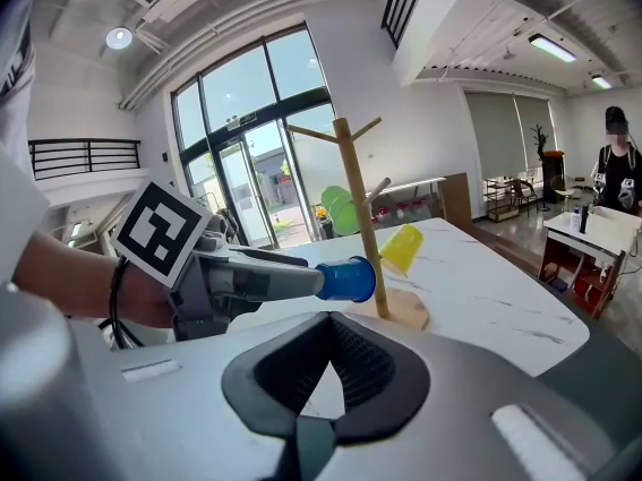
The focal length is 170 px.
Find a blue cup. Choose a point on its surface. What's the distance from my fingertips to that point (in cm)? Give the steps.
Where the fingertips would meet: at (320, 307), depth ≈ 10.7 cm
Blue cup: at (349, 281), depth ≈ 19.2 cm
Ahead = object depth - fingertip depth = 19.2 - 10.7 = 8.5 cm
Right of the fingertips ≈ 2.8 cm
Down from the fingertips ≈ 1.0 cm
Total distance = sqrt(ahead^2 + right^2 + down^2) = sqrt(8.5^2 + 2.8^2 + 1.0^2) = 9.0 cm
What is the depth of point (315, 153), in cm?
301.8
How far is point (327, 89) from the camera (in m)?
2.59
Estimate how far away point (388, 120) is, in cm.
251.2
